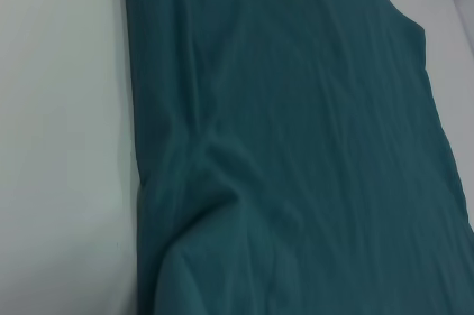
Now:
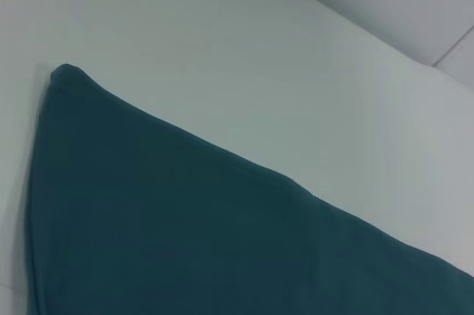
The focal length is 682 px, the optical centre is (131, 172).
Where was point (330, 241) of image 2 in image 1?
out of view
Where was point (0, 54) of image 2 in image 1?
out of view
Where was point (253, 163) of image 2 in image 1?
out of view
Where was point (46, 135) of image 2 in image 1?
out of view
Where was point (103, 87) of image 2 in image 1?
out of view
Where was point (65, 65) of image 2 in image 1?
out of view
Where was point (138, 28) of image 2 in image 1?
out of view
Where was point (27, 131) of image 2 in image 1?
out of view
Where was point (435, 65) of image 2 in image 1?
out of view
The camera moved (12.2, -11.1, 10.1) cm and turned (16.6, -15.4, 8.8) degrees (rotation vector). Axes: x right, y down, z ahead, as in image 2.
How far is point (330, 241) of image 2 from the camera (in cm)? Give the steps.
In image 1: out of view, so can't triangulate
Estimated depth ≈ 45.2 cm
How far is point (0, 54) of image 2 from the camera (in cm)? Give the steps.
In image 1: out of view, so can't triangulate
Estimated depth ≈ 40.9 cm
